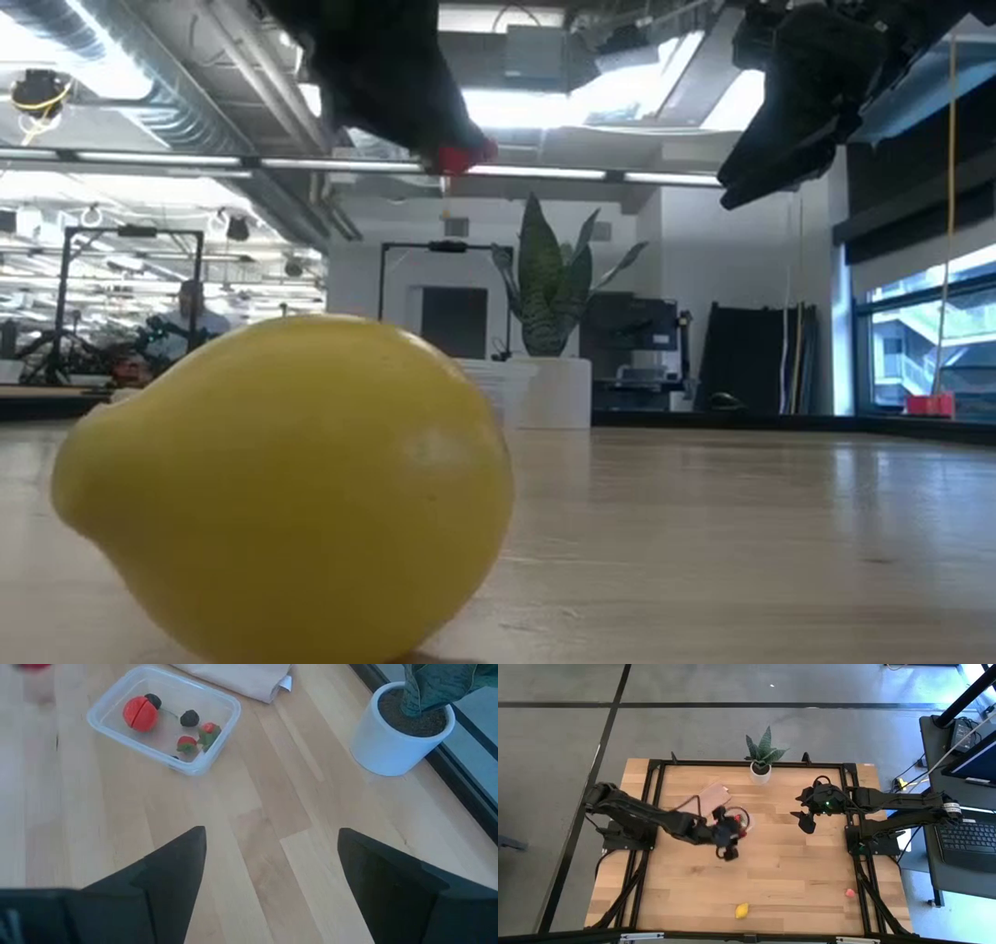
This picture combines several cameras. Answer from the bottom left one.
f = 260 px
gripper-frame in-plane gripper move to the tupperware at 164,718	13.8 cm left, 4.4 cm up
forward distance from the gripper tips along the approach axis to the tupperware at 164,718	30.0 cm
